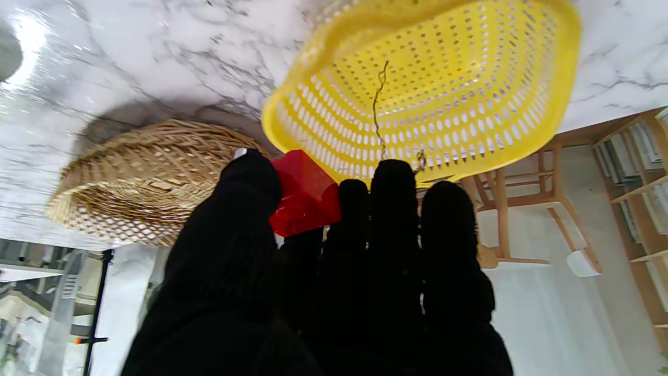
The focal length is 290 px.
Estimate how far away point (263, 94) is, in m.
0.245
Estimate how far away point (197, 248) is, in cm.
6.7
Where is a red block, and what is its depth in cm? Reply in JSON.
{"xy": [309, 209], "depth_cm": 11.7}
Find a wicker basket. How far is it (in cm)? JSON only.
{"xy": [186, 149], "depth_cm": 24.8}
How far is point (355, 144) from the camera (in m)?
0.257
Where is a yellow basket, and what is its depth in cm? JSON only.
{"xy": [481, 55], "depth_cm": 20.0}
